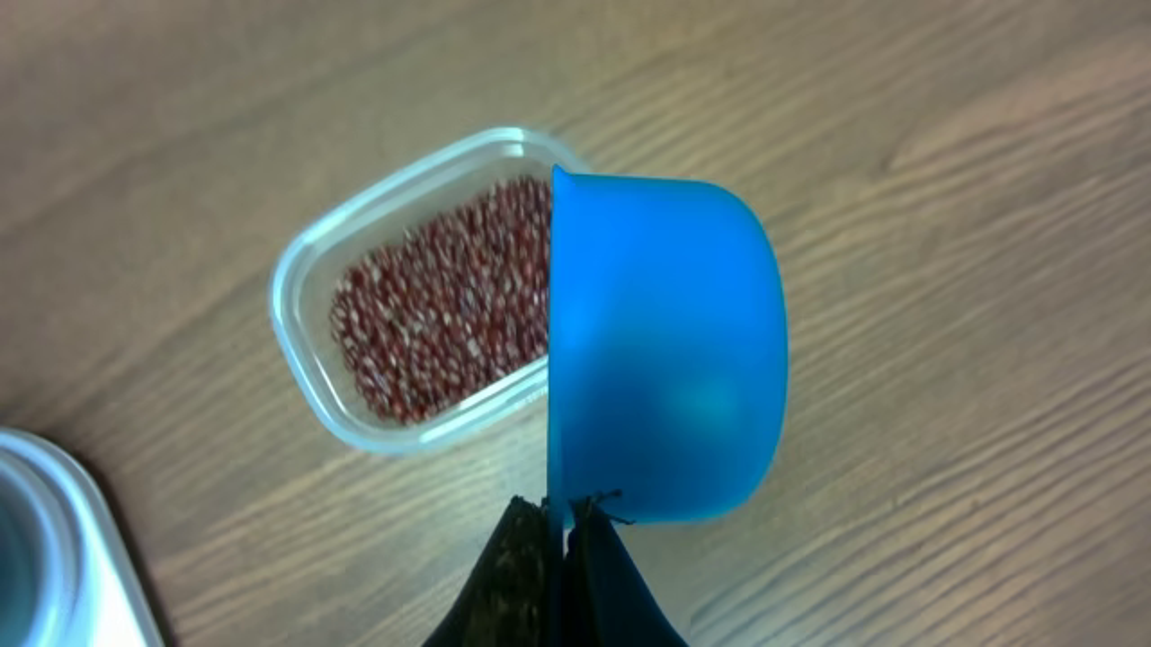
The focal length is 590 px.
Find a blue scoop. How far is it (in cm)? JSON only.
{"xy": [669, 320], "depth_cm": 10.2}
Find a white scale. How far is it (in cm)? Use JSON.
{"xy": [90, 604], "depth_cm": 29.5}
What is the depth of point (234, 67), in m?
0.35
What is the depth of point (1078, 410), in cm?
32.0
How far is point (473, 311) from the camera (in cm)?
28.2
